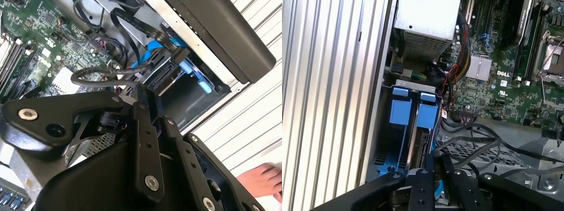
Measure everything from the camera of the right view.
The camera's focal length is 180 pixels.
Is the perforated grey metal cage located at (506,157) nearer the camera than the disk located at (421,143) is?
no

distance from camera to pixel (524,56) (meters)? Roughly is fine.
roughly 0.32 meters

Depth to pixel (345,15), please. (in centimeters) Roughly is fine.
roughly 32 centimeters

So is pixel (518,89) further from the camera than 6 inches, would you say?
yes

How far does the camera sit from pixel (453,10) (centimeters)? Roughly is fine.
roughly 18 centimeters

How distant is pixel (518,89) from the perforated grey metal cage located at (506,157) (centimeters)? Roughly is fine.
roughly 14 centimeters

